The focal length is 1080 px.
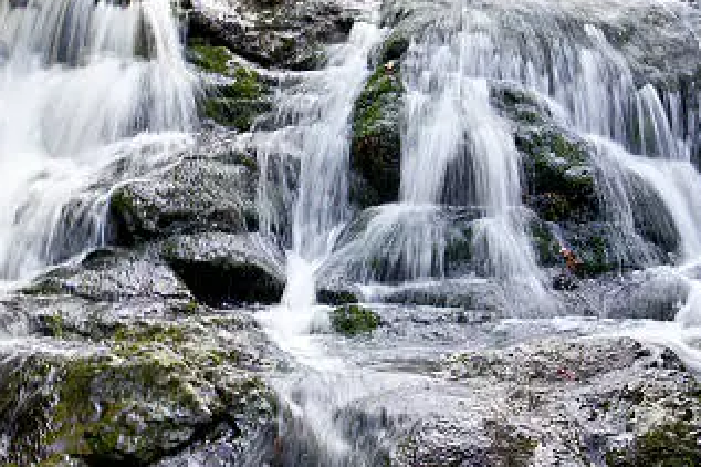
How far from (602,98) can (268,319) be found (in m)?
3.88

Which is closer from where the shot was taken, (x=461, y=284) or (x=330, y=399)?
(x=330, y=399)

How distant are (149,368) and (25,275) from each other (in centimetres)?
237

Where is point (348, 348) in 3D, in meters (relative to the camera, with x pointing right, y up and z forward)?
(-0.01, -0.71, 6.70)

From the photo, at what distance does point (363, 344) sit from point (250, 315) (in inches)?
33.2

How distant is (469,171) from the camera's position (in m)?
8.38

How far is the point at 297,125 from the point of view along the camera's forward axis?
8.96 meters

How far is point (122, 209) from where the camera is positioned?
7830mm

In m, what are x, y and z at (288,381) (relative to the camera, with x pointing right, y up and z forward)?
(-0.34, -0.81, 5.97)

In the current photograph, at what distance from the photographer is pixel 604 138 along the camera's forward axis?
920 centimetres

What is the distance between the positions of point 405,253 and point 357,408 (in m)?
2.38

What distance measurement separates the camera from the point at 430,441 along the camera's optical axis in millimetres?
5282

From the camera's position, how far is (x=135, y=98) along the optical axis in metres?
9.20

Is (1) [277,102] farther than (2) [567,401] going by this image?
Yes

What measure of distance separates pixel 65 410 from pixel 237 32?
16.5 ft

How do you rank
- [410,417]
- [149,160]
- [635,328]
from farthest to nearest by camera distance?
1. [149,160]
2. [635,328]
3. [410,417]

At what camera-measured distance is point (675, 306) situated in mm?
7495

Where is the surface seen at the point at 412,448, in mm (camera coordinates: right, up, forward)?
(300, -1036, 5257)

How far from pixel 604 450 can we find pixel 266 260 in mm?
3138

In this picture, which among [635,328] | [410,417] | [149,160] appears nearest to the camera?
[410,417]

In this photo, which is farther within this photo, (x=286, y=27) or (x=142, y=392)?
(x=286, y=27)

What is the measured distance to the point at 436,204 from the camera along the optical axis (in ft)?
27.3

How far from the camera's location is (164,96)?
9.23m
